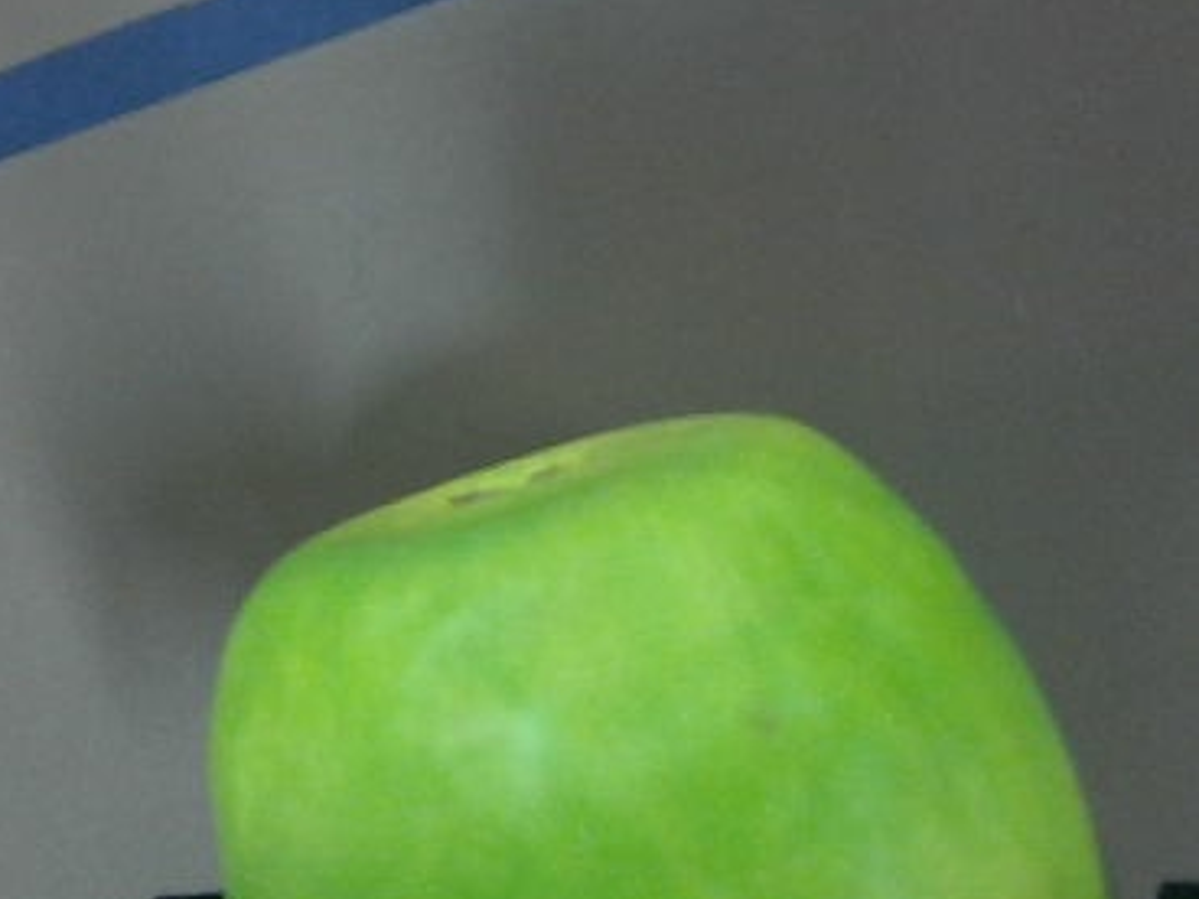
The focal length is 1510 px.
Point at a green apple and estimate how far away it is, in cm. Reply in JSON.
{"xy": [656, 828], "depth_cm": 12.7}
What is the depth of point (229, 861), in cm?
14.3
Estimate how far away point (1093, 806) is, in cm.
18.3
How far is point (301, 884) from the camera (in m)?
0.135
